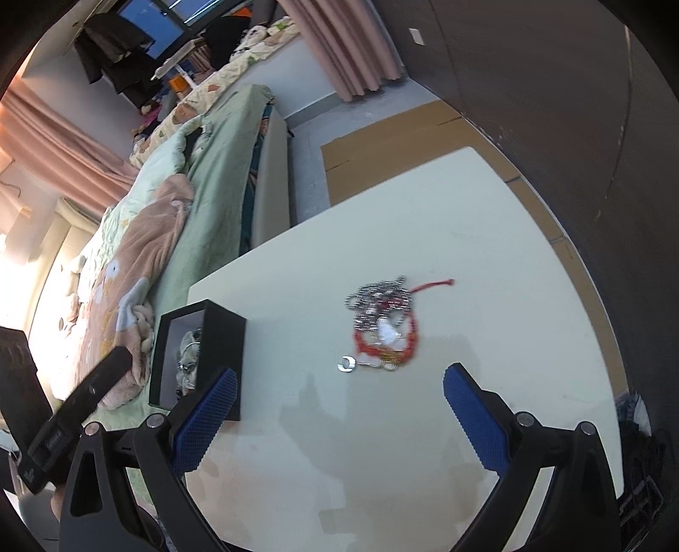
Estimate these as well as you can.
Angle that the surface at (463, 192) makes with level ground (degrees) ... 0 degrees
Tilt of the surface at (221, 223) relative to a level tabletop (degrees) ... 90 degrees
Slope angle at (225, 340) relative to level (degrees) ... 87 degrees
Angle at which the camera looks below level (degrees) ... 51 degrees
